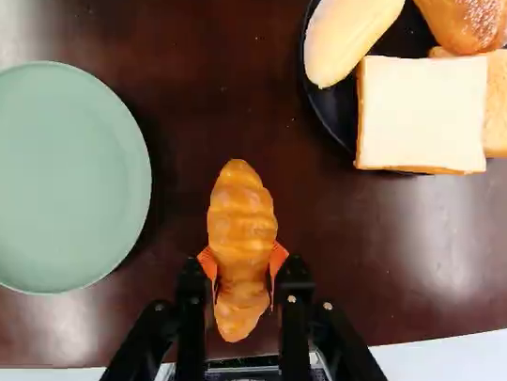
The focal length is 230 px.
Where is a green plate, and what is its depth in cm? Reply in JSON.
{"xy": [46, 179], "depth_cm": 25.6}
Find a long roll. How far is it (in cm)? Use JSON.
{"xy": [352, 24], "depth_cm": 19.1}
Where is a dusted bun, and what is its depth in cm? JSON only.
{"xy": [468, 11], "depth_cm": 18.0}
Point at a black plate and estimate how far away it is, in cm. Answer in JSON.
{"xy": [336, 122], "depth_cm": 23.8}
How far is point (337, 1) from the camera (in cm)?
18.8
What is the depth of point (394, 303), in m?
0.259
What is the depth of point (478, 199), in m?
0.247
